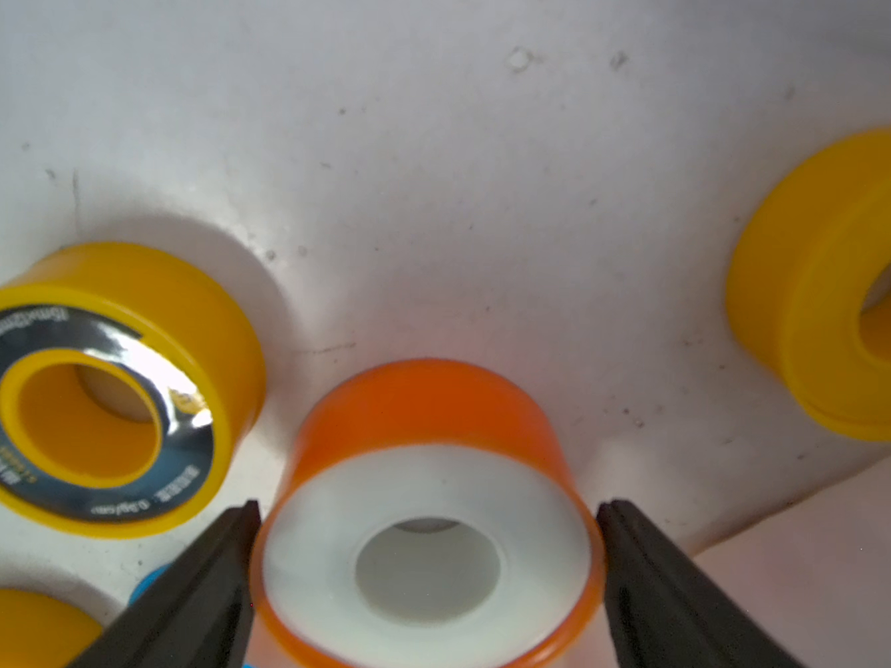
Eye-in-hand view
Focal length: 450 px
**What distance lies between the plain orange spool at <415, 402> and the tips of the gripper? [centimetres] No need to be exact. Say it as you would aloud.**
three centimetres

